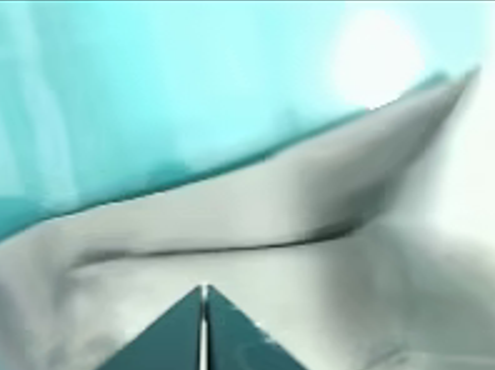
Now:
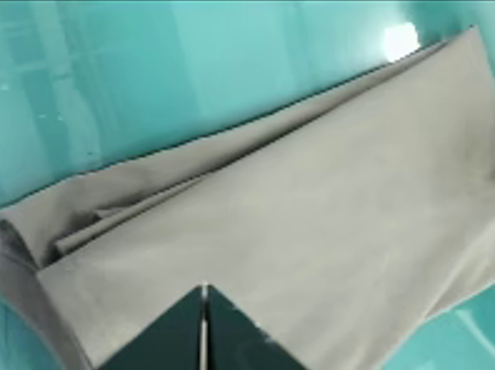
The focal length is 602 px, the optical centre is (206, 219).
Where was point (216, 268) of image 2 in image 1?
hidden
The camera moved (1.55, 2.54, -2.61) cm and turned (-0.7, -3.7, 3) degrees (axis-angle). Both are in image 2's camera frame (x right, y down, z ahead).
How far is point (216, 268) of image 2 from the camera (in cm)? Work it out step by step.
In image 1: hidden, so can't triangulate
Depth by eye ≈ 37.9 cm
